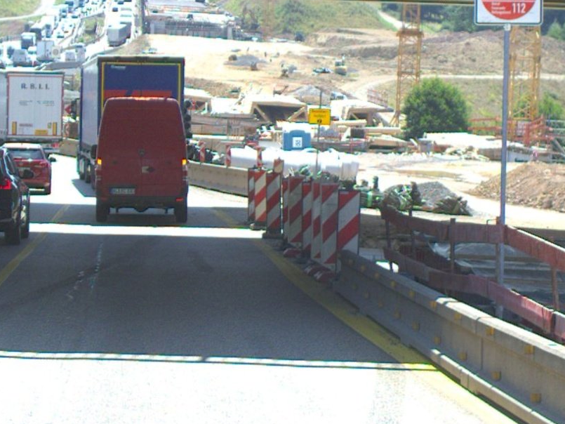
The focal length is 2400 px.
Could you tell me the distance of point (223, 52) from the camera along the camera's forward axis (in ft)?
231

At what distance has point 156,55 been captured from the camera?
231 feet

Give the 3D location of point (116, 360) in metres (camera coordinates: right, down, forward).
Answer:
(-1.29, 1.14, 18.54)

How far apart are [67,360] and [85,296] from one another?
8.37 metres

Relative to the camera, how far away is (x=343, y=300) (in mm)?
26770

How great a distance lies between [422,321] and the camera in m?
21.8

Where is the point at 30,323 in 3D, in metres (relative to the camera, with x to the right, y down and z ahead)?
(-2.35, 1.03, 22.42)

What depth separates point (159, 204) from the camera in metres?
49.9

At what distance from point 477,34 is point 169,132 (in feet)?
93.7

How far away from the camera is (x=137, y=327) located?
22.2 m

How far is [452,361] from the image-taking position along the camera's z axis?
19.1 m

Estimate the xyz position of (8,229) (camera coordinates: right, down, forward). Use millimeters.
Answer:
(-4458, 273, 39040)

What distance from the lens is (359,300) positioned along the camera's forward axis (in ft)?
88.0

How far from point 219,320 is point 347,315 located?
5.18 ft

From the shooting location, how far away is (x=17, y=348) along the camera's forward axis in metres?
19.7
